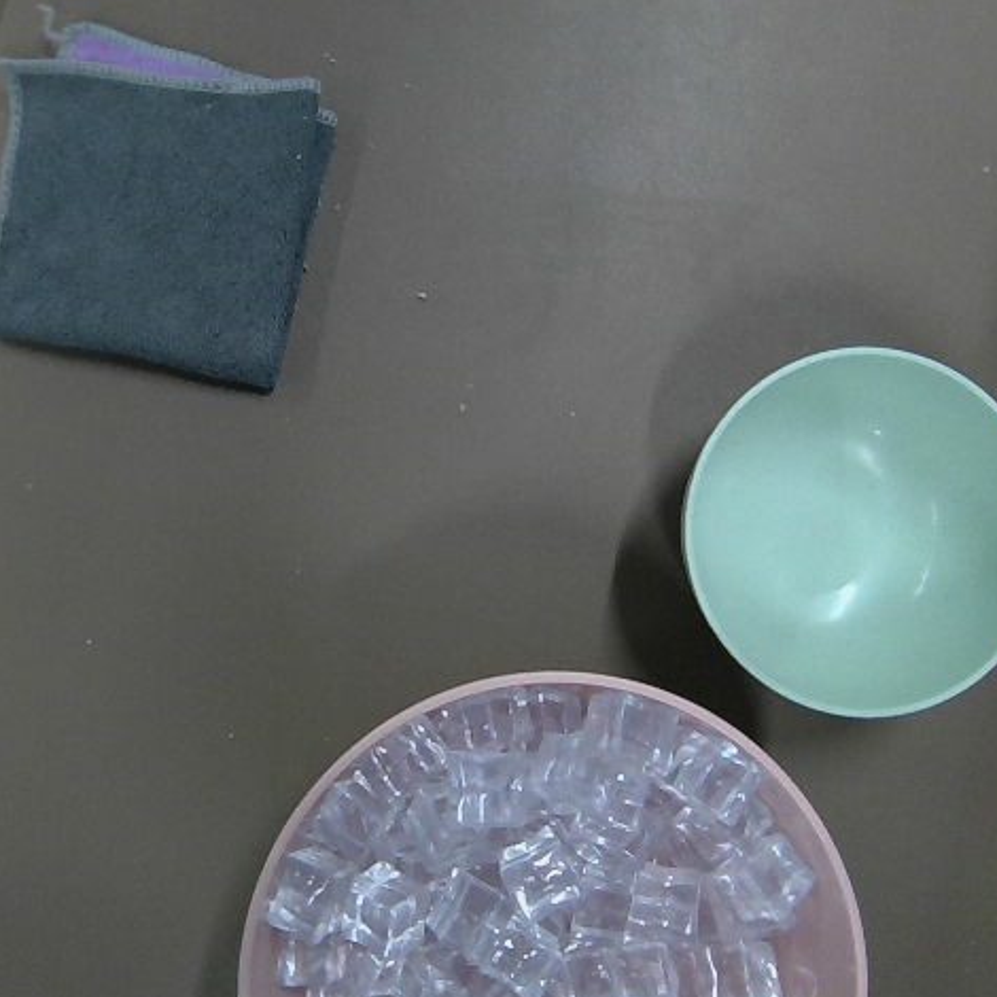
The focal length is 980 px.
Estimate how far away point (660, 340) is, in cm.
41.2
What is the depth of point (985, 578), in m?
0.37
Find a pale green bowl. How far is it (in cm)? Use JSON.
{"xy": [866, 501], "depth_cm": 40.1}
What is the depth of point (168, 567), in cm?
40.4
